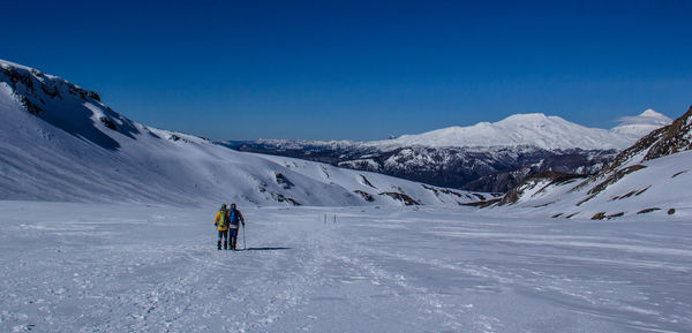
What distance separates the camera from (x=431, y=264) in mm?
15391

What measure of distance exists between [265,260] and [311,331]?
8.87 meters

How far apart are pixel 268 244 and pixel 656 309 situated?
54.6 feet

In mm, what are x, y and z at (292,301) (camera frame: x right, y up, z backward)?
(-1131, -2847, -9344)

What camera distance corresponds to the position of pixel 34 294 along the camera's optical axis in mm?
9094

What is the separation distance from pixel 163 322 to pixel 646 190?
50693mm

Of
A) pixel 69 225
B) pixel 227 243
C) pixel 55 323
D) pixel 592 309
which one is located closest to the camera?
pixel 55 323

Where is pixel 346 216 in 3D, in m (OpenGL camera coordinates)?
(0.08, -6.91, -61.75)

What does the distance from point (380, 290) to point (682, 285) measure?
26.9ft

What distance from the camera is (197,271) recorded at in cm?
1289

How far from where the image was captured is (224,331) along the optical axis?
23.5 ft

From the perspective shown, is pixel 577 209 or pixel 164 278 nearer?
pixel 164 278

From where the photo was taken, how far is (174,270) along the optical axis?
12938mm

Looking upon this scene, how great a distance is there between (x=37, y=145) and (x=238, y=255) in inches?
3124

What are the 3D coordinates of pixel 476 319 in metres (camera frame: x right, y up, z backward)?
(2.40, -2.82, -8.13)

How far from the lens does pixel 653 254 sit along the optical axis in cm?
1805

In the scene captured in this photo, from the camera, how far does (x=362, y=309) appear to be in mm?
8820

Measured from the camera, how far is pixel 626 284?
1188 cm

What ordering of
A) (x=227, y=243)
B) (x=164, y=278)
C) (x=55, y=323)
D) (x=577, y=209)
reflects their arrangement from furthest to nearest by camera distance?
(x=577, y=209) > (x=227, y=243) > (x=164, y=278) > (x=55, y=323)

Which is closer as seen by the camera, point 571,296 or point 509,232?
point 571,296

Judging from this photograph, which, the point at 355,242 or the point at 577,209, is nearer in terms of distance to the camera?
the point at 355,242

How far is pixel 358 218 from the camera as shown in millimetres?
55656

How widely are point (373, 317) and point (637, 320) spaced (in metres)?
4.92
